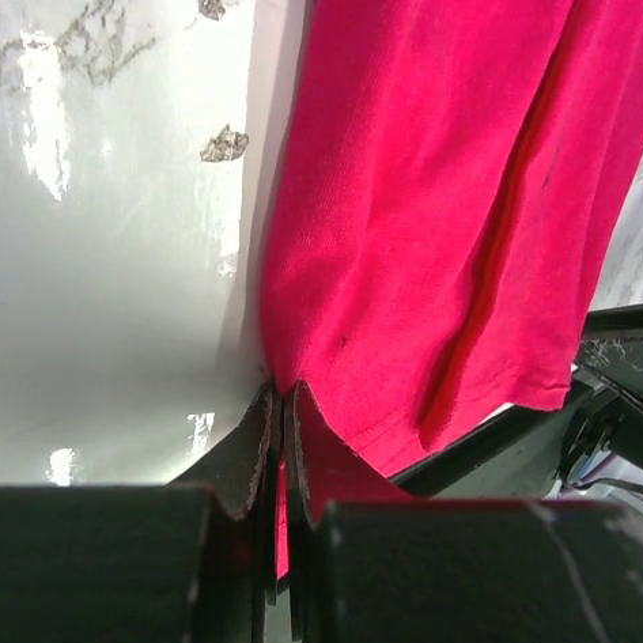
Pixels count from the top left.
(1) how far is the cloth at [468, 136] off the gripper centerline, left or right?
Solution: 5.3 cm to the right
(2) The gripper tips — how far from the small scrap at [227, 146]?
Solution: about 7.1 cm
(3) Tell me how much farther the gripper must advance to line up with the cloth at [468, 136].
Solution: about 5.6 cm
